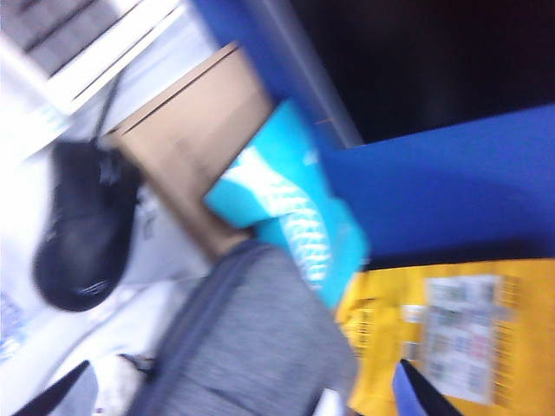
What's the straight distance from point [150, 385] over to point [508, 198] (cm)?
about 35.0 centimetres

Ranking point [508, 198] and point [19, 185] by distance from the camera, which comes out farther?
point [508, 198]

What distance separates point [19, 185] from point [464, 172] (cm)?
about 37.5 centimetres

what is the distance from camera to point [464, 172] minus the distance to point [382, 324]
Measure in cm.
about -7.9 centimetres

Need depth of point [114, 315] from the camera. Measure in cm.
about 28.1 centimetres

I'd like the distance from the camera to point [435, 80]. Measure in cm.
about 21.0 centimetres

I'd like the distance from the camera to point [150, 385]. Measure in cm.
about 23.1 centimetres

